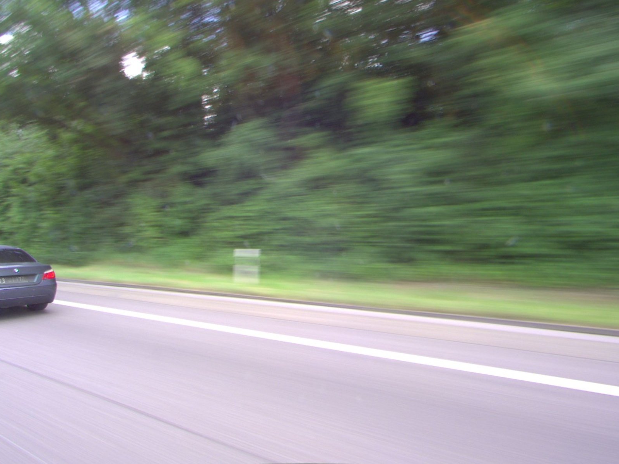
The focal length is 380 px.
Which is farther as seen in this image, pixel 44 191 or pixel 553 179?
pixel 44 191

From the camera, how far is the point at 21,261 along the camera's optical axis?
701 centimetres

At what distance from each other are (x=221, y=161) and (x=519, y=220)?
10.8 meters

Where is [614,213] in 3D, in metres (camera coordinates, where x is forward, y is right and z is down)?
(8.63, 6.86, -0.40)

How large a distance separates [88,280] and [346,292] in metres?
10.6

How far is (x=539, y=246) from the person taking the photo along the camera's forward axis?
30.1 feet

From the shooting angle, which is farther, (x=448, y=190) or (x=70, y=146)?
(x=70, y=146)

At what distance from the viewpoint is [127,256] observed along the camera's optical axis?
17442mm

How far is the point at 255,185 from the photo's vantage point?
14.7 m

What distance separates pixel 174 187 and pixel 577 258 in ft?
49.0

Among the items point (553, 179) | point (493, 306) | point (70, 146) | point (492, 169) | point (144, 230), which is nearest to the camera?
point (493, 306)

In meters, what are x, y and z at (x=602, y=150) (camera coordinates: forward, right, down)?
(9.08, 6.91, -1.84)

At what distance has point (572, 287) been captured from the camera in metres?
8.75

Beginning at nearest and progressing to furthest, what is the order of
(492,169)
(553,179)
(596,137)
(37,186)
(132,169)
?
(596,137)
(553,179)
(492,169)
(132,169)
(37,186)

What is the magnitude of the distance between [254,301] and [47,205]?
18.9m

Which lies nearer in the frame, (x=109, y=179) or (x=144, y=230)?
(x=144, y=230)

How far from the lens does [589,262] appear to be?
847 centimetres

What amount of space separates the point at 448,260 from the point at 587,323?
4.20 metres

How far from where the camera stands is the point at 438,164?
402 inches

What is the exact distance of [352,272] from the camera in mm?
11244

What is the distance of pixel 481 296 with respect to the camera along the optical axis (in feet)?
28.3

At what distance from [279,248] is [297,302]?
4464 millimetres

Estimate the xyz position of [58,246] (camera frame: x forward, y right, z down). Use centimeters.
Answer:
(2095, -1400, 75)
